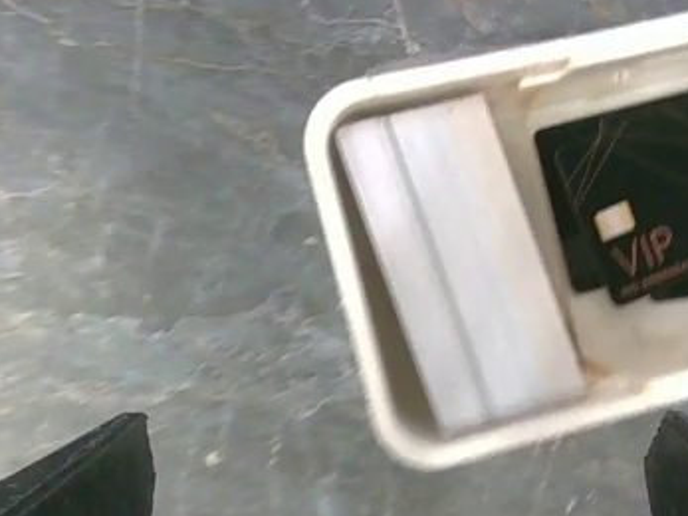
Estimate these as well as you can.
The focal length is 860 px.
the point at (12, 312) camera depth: 27.2 centimeters
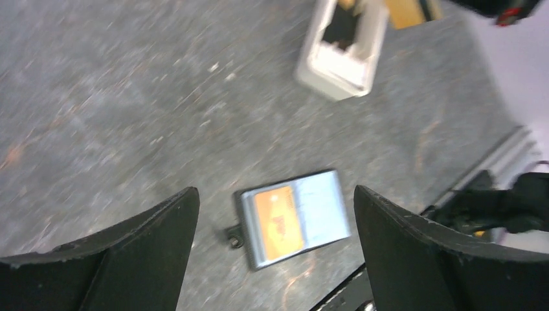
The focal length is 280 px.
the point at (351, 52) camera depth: 45.6 centimeters
